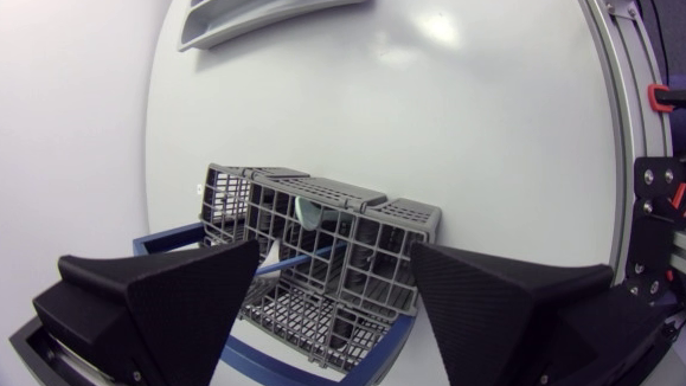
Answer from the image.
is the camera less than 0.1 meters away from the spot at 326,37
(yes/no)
no

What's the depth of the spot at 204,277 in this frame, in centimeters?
Maybe 6.6 centimeters.

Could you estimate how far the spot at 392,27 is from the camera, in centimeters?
It's roughly 27.1 centimeters from the lens.

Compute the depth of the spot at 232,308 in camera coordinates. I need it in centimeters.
Its depth is about 8.1 centimeters.

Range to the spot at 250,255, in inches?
Roughly 3.9 inches from the viewpoint.

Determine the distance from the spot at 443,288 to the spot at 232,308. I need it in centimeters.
Roughly 7.0 centimeters in a straight line.

